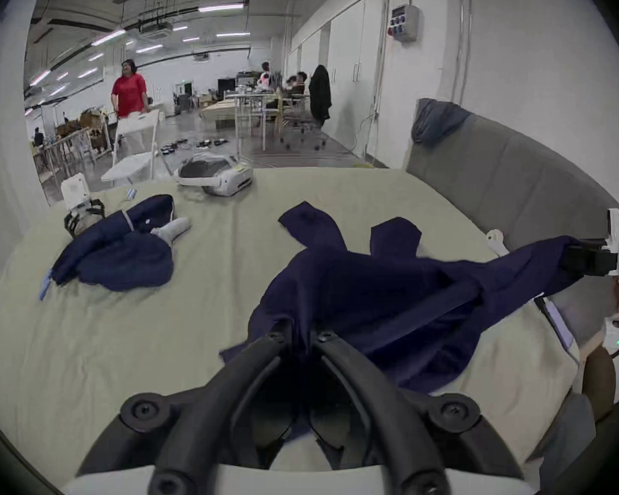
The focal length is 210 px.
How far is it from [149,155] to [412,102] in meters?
2.257

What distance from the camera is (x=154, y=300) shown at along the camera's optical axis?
326mm

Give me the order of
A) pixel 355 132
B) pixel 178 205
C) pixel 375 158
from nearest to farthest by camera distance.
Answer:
pixel 178 205 → pixel 375 158 → pixel 355 132

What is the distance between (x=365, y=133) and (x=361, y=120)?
223mm

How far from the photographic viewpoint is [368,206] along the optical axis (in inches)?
25.82

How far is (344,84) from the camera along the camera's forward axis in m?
2.653

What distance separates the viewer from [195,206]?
0.583 metres

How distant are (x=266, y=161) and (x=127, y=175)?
1.623 metres

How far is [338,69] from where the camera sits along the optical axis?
2.689 meters

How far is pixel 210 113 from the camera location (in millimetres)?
3637

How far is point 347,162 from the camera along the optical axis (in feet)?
8.160

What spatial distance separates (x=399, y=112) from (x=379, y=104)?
0.391 metres

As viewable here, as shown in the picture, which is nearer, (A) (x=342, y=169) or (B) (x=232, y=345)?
(B) (x=232, y=345)

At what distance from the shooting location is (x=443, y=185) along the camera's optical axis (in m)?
0.777

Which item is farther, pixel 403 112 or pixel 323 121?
pixel 323 121

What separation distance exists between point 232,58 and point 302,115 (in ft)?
13.265

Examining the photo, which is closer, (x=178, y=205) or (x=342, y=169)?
(x=178, y=205)

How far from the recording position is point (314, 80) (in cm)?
217.5

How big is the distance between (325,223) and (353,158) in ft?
7.986

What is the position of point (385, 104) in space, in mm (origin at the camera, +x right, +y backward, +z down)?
(848, -1902, -1538)

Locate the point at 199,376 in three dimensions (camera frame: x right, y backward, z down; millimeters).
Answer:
(-155, -246, 188)

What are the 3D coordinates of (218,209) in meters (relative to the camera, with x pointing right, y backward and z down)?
(-0.264, -0.580, -0.109)

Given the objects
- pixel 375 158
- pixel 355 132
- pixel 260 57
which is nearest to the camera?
pixel 375 158
